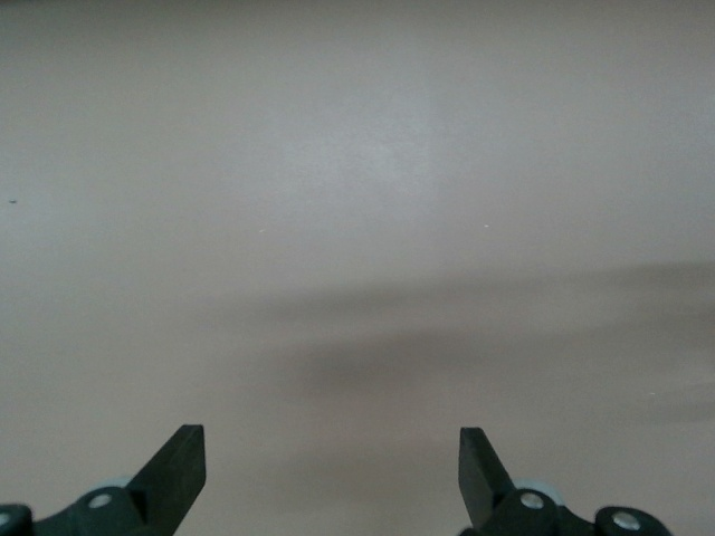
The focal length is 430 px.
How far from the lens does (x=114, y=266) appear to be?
0.547 m

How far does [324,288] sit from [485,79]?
1.027 ft

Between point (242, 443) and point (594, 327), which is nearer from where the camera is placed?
point (594, 327)

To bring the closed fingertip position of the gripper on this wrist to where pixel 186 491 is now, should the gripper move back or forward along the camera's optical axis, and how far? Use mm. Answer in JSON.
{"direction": "back", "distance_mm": 28}

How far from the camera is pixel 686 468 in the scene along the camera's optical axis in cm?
56.5

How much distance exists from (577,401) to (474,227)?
265 mm

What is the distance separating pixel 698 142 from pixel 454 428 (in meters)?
0.455

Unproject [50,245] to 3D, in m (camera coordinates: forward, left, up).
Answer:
(0.545, 0.394, 0.035)

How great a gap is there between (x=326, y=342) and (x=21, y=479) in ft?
1.543

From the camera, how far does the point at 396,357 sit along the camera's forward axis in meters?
0.554

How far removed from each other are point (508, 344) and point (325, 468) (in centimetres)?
29.3

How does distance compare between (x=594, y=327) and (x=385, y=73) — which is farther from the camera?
(x=594, y=327)

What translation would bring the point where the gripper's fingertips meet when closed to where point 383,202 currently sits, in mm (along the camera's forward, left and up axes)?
(362, -38, 147)

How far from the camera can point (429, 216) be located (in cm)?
52.7

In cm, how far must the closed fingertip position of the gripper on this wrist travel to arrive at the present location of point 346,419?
42.5

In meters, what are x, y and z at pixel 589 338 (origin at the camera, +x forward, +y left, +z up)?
(0.544, -0.288, -0.084)

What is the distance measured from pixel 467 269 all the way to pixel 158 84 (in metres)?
0.435

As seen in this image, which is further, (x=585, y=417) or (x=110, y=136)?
(x=585, y=417)

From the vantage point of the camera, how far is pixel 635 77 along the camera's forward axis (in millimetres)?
497

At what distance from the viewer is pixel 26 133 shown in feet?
1.724

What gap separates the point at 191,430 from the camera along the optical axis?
0.146 m

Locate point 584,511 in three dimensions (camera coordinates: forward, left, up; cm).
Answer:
(57.6, -30.1, -32.2)

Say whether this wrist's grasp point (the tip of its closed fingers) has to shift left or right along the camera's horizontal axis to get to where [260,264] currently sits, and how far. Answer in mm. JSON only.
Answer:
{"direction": "left", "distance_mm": 115}

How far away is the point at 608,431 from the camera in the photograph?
1.839ft

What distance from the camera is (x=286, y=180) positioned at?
0.525m
